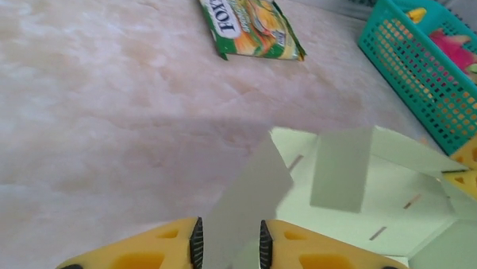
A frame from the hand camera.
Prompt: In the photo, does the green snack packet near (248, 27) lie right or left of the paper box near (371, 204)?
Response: left

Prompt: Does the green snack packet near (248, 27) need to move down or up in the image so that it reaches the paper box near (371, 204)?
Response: down

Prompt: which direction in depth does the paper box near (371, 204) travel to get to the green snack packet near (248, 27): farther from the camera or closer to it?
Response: farther

